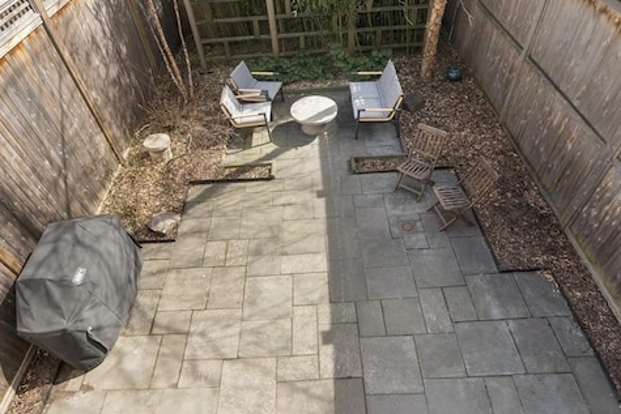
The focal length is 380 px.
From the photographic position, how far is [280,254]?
5403 mm

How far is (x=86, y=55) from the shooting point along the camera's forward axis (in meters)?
5.93

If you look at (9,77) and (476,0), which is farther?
(476,0)

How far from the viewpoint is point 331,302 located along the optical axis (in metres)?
4.84

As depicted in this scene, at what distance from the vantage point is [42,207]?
477 cm

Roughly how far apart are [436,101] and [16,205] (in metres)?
7.10

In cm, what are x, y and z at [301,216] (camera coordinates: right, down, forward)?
(-14, 14, 589)

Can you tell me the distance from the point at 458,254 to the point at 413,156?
1795 mm

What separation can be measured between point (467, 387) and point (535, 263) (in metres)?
2.00

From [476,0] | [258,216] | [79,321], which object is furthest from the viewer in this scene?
[476,0]

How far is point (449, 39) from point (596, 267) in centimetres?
658

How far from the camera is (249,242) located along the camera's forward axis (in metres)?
5.58

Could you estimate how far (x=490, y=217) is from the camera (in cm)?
560

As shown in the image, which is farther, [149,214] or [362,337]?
[149,214]

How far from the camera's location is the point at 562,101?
206 inches

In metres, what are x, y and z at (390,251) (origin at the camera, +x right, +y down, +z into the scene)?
(1.12, 0.62, 5.32)

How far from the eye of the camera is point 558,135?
210 inches

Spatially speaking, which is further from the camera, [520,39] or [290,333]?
[520,39]

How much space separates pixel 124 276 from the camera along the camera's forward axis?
463cm

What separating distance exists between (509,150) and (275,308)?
4759mm

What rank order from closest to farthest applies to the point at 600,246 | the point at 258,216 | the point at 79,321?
the point at 79,321, the point at 600,246, the point at 258,216

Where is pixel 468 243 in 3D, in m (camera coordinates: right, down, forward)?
(2.22, 0.52, 5.35)

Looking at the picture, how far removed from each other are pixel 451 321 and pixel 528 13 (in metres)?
4.97
